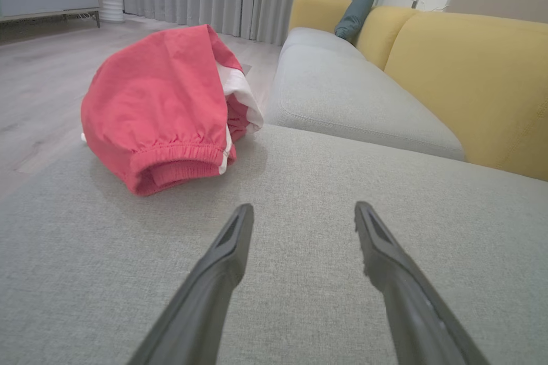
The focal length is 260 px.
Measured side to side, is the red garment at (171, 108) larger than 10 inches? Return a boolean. False
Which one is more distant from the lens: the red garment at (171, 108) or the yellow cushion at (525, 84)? The yellow cushion.
